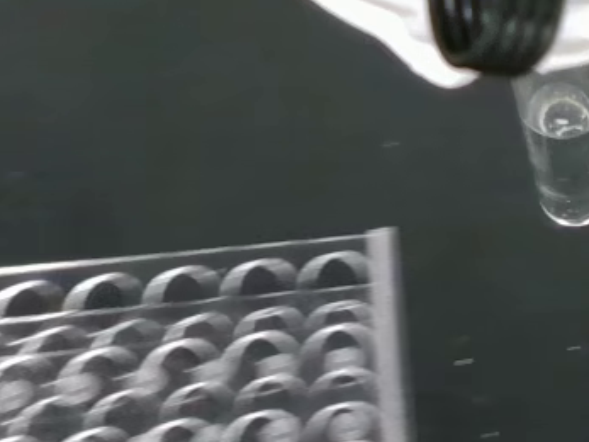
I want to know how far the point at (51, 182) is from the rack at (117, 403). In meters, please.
They're about 0.103 meters apart.
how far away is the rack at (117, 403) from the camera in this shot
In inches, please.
Maybe 15.0 inches.
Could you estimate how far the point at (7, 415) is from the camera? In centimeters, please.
It's roughly 38.2 centimeters from the lens.
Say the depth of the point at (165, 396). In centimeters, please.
Around 38.1 centimeters.
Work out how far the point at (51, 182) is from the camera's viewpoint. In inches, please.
17.0 inches or so.
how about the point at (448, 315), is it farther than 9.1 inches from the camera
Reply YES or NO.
YES
